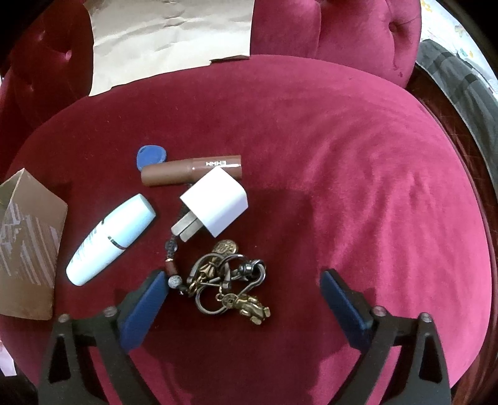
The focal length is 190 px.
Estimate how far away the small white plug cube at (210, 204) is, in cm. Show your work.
Physical size ≈ 4.5 cm
Edge pixels: (177, 235), (236, 181)
Apparent size = sqrt((236 - 177)^2 + (235 - 181)^2) = 80 px
Depth = focal length * physical size / apparent size = 190 * 4.5 / 80 = 10.7 cm
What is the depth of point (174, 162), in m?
0.126
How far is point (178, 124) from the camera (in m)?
0.161
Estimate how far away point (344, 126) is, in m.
0.160
